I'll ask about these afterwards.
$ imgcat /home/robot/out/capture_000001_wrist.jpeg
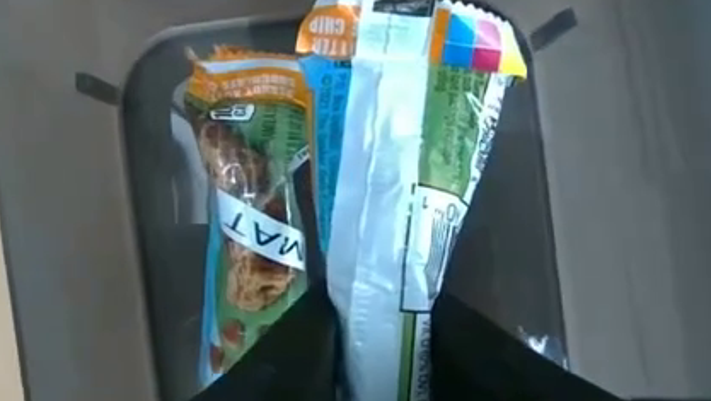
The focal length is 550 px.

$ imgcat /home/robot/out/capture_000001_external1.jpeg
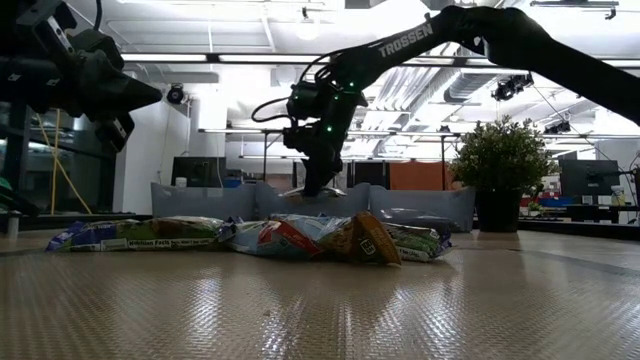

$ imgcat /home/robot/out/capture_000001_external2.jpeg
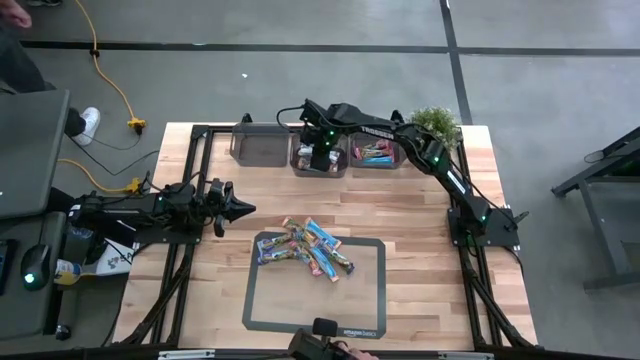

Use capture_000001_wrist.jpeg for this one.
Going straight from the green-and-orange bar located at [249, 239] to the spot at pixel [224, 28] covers 74 mm.
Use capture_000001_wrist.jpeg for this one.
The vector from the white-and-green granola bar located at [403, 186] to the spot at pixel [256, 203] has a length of 49 mm.
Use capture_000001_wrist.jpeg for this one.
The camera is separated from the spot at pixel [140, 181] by 161 mm.
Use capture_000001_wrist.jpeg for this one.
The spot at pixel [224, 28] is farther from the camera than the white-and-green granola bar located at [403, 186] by 77 mm.
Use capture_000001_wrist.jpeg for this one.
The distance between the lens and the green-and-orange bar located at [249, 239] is 124 mm.
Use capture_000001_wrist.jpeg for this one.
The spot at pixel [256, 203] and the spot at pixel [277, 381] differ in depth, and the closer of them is the spot at pixel [277, 381].
